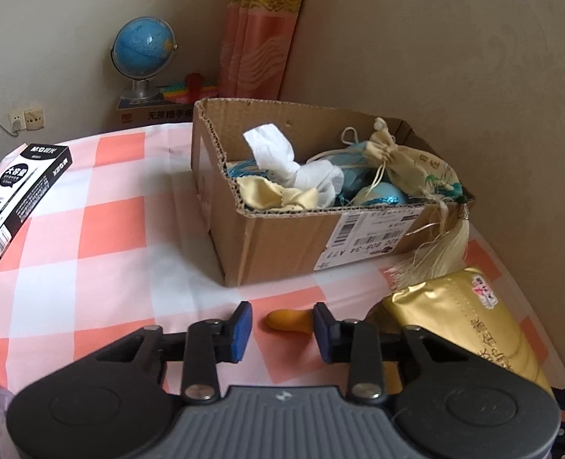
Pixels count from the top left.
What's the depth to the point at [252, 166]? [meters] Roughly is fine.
About 0.21 m
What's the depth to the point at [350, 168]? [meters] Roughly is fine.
About 0.25 m
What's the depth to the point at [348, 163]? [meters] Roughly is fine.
About 0.25 m
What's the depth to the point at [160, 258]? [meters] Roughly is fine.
About 0.18 m
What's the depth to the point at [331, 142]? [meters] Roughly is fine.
About 0.28 m
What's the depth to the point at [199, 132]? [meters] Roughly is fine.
About 0.19 m
